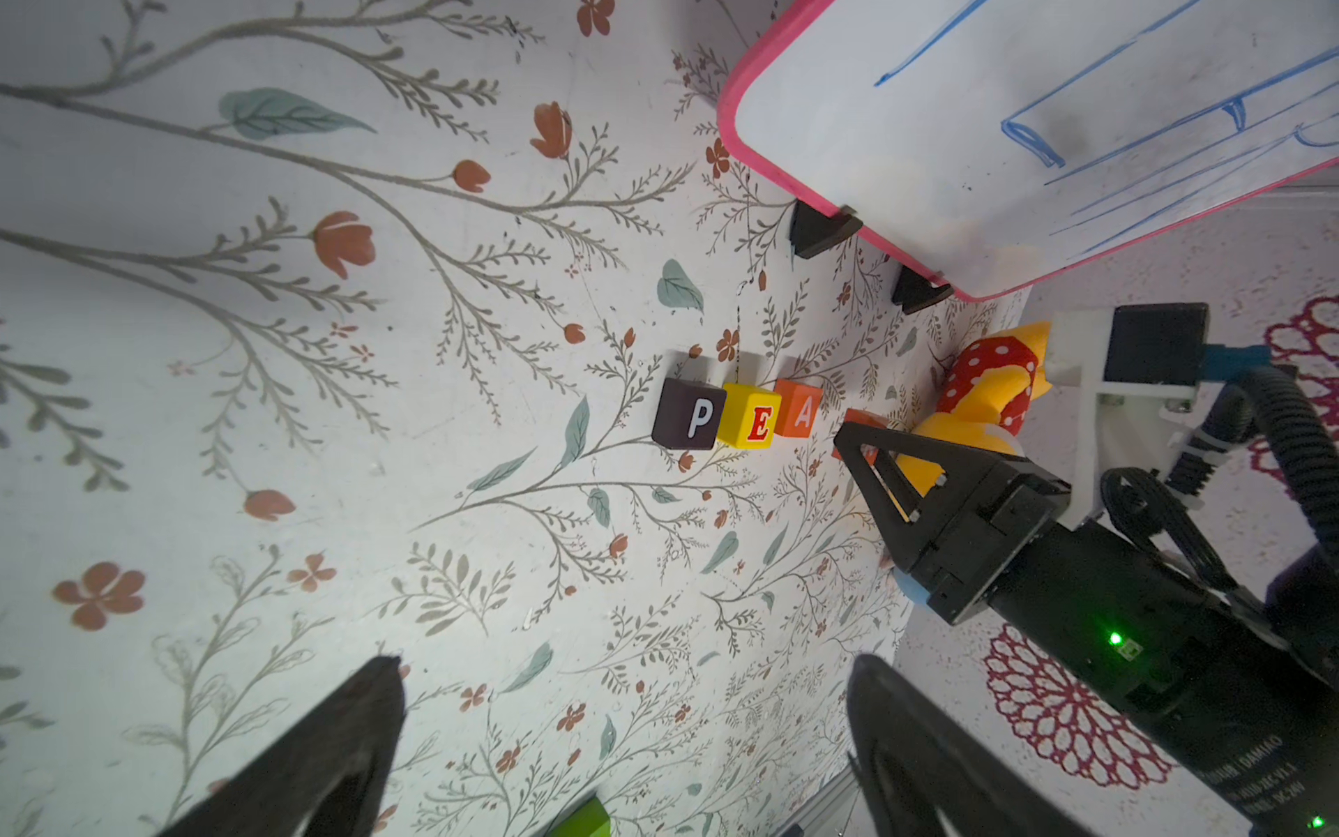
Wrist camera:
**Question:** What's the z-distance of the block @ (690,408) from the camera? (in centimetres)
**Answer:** Looks like 21.3 cm.

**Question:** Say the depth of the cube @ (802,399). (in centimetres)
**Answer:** Estimated at 26.4 cm.

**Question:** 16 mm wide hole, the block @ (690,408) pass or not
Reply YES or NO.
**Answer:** NO

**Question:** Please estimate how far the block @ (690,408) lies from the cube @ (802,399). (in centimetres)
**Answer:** Straight line: 8.6 cm.

